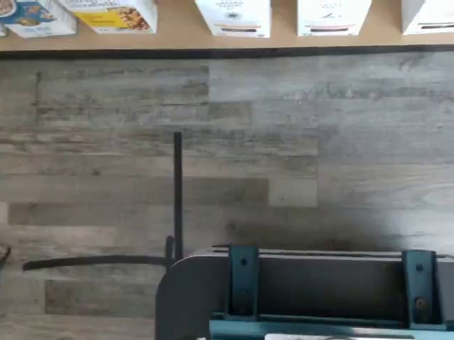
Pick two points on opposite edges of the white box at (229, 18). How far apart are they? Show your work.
Physical span ≈ 12.3 cm
Edge pixels: (204, 18), (270, 18)
Span in pixels = 270 - 204 = 66 px
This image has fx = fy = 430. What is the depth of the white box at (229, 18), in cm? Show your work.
Distance = focal length * physical span / span in pixels = 430 * 12.3 / 66 = 80.1 cm
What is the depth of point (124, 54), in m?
0.98
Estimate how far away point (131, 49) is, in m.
0.93
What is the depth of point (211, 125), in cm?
97.1
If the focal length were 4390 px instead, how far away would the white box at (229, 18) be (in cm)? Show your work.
Distance = focal length * physical span / span in pixels = 4390 * 12.3 / 66 = 818.1 cm
